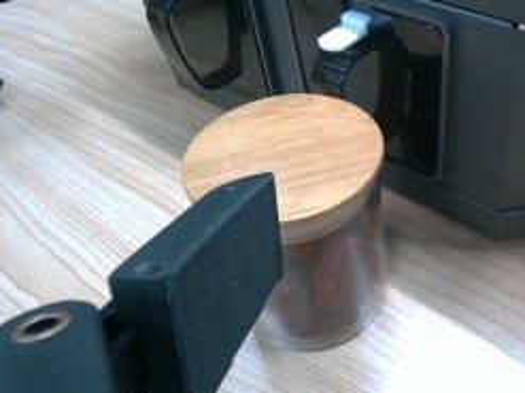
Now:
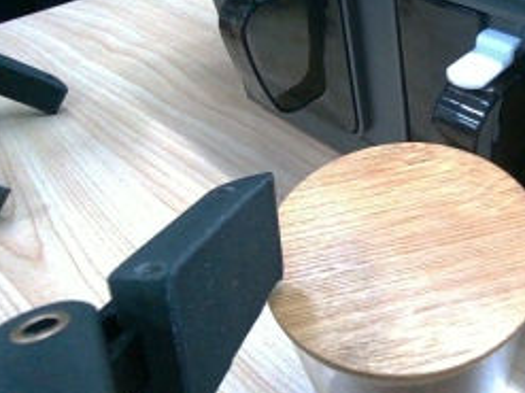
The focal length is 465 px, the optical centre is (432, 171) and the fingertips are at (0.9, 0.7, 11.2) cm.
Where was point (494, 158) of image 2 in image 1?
[357, 103]
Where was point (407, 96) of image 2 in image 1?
[303, 69]
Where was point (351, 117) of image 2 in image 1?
[264, 92]
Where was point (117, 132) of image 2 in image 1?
[55, 119]
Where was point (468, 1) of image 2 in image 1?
out of view
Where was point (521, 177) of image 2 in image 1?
[381, 119]
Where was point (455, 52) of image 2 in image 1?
[327, 28]
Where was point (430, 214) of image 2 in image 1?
[305, 136]
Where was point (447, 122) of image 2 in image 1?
[322, 78]
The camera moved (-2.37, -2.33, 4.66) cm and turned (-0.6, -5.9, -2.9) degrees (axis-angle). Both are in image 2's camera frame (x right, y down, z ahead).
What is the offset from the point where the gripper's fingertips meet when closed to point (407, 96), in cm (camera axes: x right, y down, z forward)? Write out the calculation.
Same point in image 1: (303, 69)
Lens distortion: small
Without the rotation = (303, 69) rotated by (0.6, 5.9, 2.9) degrees = (358, 61)
Disparity in x = 358 − 407 = -49 px
Pixels from centre = 358 − 432 = -74 px
Depth = (focal length × move right − pixels from centre × move ahead) / disparity = (465 × (-2.37) − (-74) × 4.66) / (-49) = (-1102.05 − (-344.84)) / (-49) = -757.21 / (-49) = 15.5 cm
Right of the camera = (x − centre x) × depth / focal length = (407 − 432) × 15.5 / 465 = -0.8 cm
Down from the camera = (y − centre y) × depth / focal length = (96 − 171) × 15.5 / 465 = -2.5 cm
From the fingertips = (right, down, depth) − fingertips = (-0.8, -2.5, 15.5) − (0.9, 0.7, 11.2) = (-1.7, -3.2, 4.3) cm
Between the fingers? no
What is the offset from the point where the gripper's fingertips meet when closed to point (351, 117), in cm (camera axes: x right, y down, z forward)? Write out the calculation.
Same point in image 1: (264, 92)
Lens distortion: small
Without the rotation = (264, 92) rotated by (0.6, 5.9, 2.9) degrees = (320, 82)
Disparity in y = 82 − 117 = -35 px
Pixels from centre = 82 − 171 = -89 px
Depth = (focal length × move down − pixels from centre × move ahead) / disparity = (465 × (-2.33) − (-89) × 4.66) / (-35) = (-1083.45 − (-414.74)) / (-35) = -668.71 / (-35) = 19.1 cm
Right of the camera = (x − centre x) × depth / focal length = (351 − 432) × 19.1 / 465 = -3.3 cm
Down from the camera = (y − centre y) × depth / focal length = (117 − 171) × 19.1 / 465 = -2.2 cm
From the fingertips = (right, down, depth) − fingertips = (-3.3, -2.2, 19.1) − (0.9, 0.7, 11.2) = (-4.2, -2.9, 7.9) cm
Between the fingers? no
